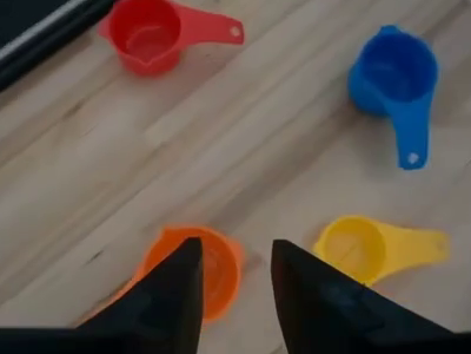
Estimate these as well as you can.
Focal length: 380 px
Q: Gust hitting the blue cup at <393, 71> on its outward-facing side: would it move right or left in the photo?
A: Left
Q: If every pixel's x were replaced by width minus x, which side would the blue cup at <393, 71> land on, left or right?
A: Left
